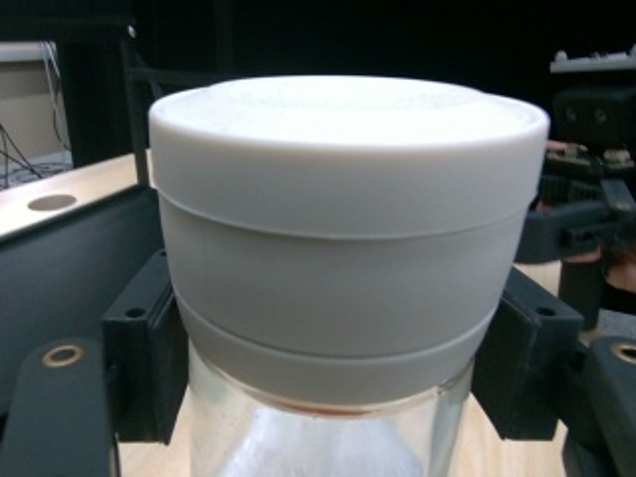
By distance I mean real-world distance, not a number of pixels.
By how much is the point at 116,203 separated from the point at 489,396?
0.457 metres

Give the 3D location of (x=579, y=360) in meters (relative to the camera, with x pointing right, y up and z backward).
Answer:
(0.045, -0.021, -0.078)

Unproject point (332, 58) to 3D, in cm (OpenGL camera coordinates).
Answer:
(3.4, 43.9, -105.8)

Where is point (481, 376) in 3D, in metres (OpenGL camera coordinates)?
(0.032, -0.027, -0.088)

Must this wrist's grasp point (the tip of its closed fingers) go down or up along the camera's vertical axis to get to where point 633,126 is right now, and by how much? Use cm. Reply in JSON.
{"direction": "up", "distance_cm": 7.1}

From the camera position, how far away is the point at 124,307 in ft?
0.241

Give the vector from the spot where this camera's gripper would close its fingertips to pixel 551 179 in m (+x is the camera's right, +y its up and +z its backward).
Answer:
(0.142, 0.044, -0.162)

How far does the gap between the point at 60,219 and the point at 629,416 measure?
18.41 inches

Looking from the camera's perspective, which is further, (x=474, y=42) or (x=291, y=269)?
(x=474, y=42)

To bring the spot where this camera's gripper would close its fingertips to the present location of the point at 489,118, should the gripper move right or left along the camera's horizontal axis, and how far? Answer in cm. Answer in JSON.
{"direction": "right", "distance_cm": 2.2}

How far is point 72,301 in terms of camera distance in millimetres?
302

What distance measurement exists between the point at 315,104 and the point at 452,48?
1022 millimetres

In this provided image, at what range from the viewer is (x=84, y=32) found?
0.358 metres

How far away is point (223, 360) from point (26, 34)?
0.379 metres

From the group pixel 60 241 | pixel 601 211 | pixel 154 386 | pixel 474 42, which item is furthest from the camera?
pixel 474 42

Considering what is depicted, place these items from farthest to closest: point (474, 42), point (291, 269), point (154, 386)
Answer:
point (474, 42) → point (154, 386) → point (291, 269)

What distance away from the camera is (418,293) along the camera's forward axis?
0.179ft

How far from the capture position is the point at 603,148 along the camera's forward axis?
0.269m

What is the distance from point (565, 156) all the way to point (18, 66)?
179.9cm

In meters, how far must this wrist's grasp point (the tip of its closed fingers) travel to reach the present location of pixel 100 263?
0.299

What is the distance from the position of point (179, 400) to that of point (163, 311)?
21mm

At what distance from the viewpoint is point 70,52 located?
4.364 ft

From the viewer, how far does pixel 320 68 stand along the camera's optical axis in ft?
3.531

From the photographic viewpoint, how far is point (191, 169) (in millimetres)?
51

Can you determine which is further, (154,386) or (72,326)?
(72,326)

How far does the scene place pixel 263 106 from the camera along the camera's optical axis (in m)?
0.061
